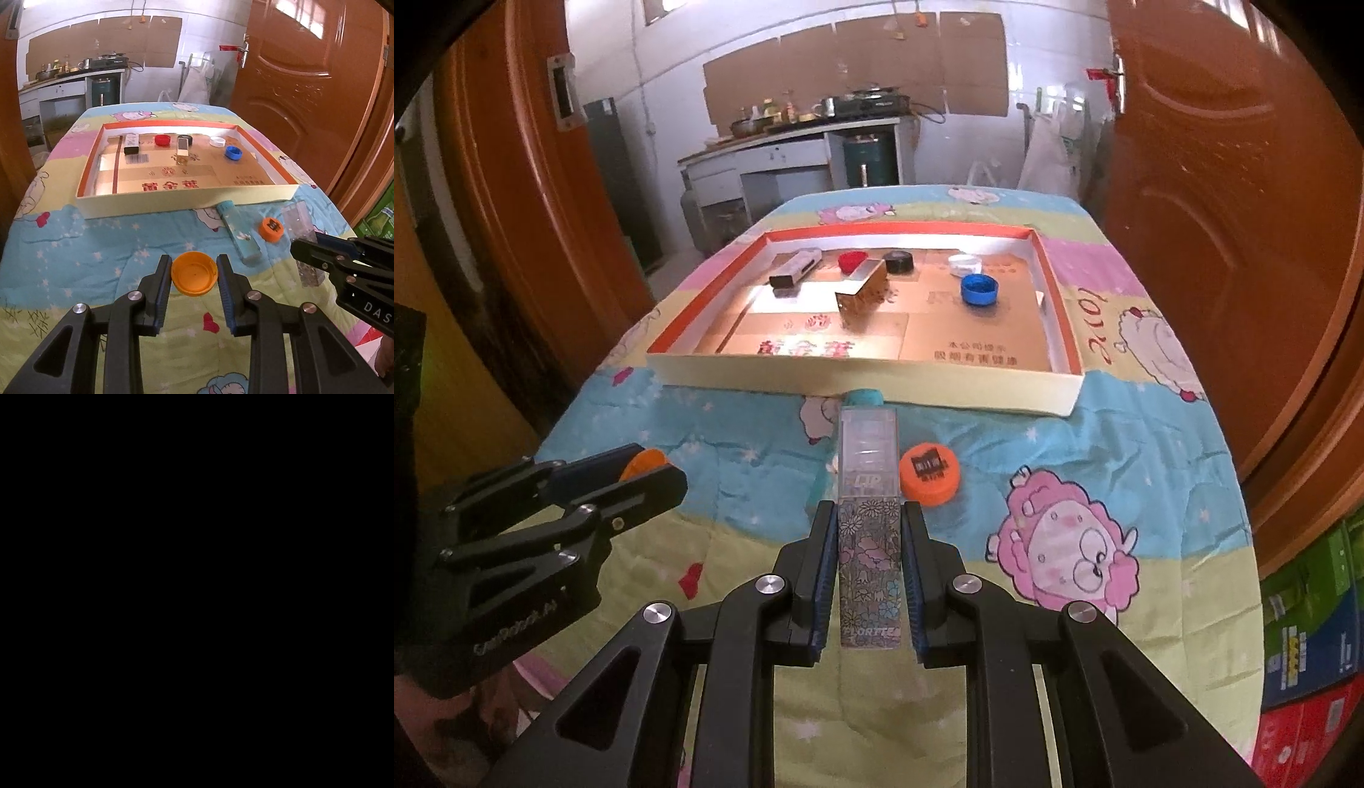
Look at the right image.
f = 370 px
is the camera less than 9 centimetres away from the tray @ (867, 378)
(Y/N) N
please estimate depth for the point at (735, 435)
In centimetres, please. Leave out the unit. 22.3
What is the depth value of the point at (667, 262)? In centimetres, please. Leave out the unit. 239.9
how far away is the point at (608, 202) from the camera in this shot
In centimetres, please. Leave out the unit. 27.8
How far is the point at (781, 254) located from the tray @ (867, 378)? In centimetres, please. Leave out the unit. 27.5
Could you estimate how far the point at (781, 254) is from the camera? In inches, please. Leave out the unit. 15.9
